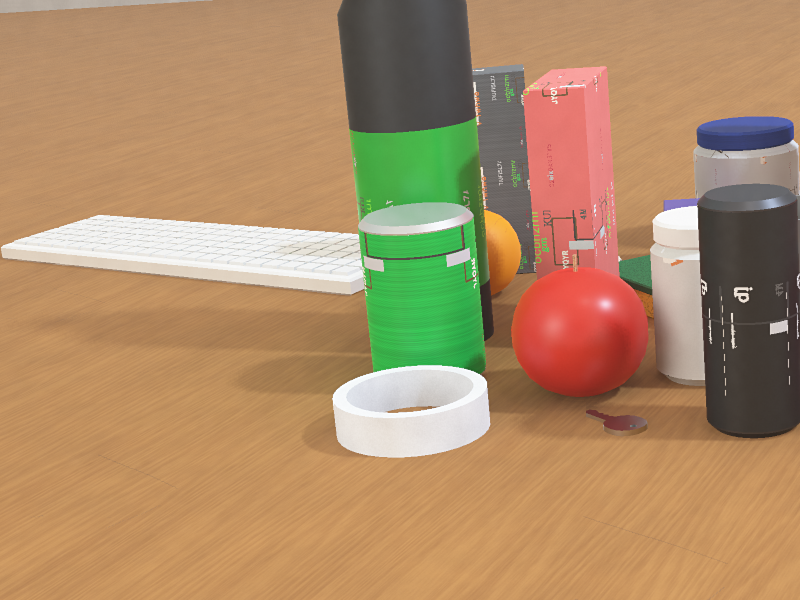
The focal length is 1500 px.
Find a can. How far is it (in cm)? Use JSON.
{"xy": [422, 287], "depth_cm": 93.4}
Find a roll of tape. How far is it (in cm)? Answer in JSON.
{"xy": [411, 426], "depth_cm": 85.0}
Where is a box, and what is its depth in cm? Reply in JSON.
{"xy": [571, 170], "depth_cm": 98.2}
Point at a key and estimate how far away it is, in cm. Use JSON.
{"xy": [619, 423], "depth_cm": 86.4}
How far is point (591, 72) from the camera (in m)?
1.026
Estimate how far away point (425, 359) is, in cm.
94.6
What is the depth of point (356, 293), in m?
1.210
